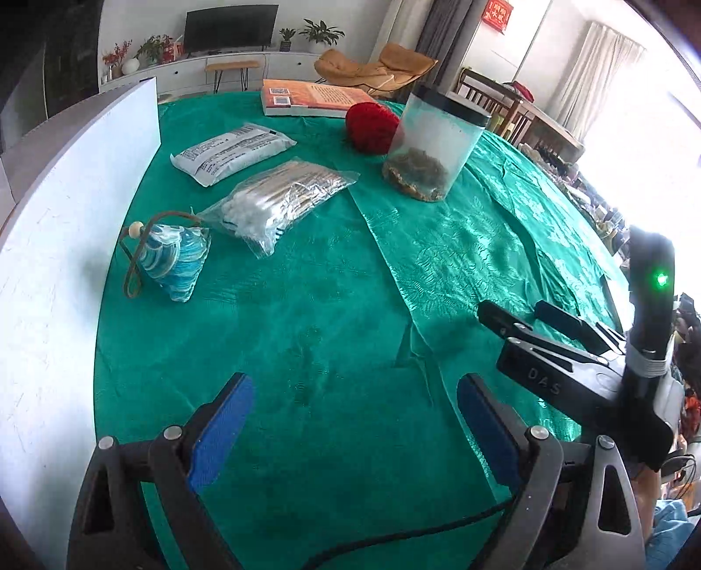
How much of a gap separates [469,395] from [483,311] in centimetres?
9.2

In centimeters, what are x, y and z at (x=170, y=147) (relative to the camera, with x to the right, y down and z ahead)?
(-23.1, -19.3, 23.8)

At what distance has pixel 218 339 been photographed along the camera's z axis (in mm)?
142

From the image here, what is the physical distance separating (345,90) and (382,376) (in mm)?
521

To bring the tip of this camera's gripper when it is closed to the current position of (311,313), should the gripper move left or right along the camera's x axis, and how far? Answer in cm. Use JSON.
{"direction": "left", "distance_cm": 2.6}

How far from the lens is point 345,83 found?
4.595 feet

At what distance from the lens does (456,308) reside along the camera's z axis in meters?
0.20

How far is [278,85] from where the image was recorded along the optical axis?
35.2 cm

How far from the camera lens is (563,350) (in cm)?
11.7

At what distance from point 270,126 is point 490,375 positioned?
386 millimetres

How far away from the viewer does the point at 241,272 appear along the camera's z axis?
0.558 ft

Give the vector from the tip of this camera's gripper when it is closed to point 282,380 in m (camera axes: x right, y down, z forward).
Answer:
(-0.039, 0.008, 0.009)

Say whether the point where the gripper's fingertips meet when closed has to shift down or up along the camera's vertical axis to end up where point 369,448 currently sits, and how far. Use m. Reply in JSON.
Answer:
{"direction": "down", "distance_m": 0.044}

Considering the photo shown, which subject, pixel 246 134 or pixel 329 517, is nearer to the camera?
pixel 329 517

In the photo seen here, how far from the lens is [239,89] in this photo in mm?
1733

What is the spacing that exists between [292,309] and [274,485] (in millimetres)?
104

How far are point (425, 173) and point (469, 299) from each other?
0.13 meters

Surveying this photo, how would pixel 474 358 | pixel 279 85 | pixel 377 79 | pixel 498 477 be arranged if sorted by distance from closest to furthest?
pixel 498 477, pixel 474 358, pixel 279 85, pixel 377 79

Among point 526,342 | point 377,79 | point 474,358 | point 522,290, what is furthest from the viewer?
point 377,79

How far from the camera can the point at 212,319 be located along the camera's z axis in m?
0.15

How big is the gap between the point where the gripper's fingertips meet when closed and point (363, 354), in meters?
0.03

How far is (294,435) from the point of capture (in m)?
0.12

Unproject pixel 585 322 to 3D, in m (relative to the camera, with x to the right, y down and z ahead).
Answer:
(0.185, 0.017, 0.157)

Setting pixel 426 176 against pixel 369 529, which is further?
pixel 426 176

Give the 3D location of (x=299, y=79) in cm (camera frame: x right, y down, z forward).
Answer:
(-52.2, -211.9, 189.5)

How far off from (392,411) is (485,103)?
2459mm

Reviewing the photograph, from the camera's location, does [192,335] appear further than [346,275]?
No
